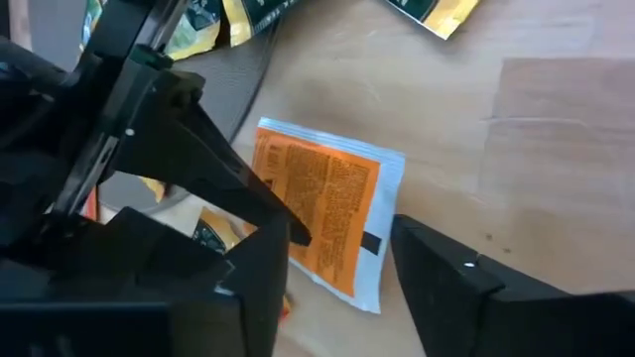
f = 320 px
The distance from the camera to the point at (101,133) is 9.5 cm.
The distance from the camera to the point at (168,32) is 9.9 cm.
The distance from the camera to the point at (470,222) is 10.6 cm.
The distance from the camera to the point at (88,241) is 11.7 cm.
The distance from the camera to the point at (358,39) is 12.3 cm.
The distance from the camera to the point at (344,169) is 12.8 cm.
